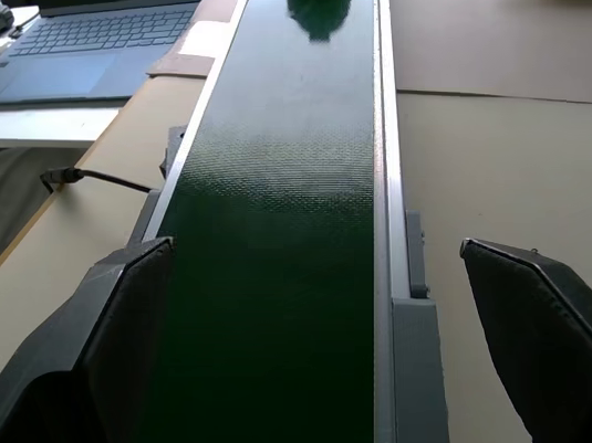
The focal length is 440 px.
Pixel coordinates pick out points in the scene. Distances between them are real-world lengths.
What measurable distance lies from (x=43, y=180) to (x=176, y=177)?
184 millimetres

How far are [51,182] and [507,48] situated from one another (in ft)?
1.136

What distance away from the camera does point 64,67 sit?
0.565 m

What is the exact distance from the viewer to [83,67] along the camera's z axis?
554mm

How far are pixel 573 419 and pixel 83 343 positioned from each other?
7.4 cm

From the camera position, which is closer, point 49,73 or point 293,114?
point 293,114

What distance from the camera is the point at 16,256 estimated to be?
25.3 cm

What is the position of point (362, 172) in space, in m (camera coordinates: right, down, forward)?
(0.026, -0.019, 0.174)

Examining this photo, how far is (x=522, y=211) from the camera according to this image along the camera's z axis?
0.232 metres

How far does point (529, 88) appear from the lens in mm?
298

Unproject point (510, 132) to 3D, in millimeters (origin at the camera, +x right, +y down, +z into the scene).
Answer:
(132, -55, 273)

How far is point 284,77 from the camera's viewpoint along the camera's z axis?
20.9 centimetres

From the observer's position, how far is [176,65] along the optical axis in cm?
36.6

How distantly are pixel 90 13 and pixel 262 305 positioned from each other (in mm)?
709

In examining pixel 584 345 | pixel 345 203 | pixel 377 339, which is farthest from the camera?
pixel 345 203

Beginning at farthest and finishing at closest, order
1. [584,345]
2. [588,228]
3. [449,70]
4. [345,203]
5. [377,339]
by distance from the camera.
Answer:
[449,70] → [588,228] → [345,203] → [377,339] → [584,345]

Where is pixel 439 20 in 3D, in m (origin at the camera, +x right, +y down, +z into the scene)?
(0.121, -0.169, 0.371)

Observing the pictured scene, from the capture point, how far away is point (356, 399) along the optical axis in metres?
0.122

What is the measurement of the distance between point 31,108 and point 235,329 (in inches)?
21.00

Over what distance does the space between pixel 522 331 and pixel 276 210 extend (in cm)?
9.7

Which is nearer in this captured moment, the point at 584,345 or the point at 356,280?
the point at 584,345

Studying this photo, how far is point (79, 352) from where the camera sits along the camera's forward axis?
0.059m

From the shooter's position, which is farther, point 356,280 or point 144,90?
point 144,90
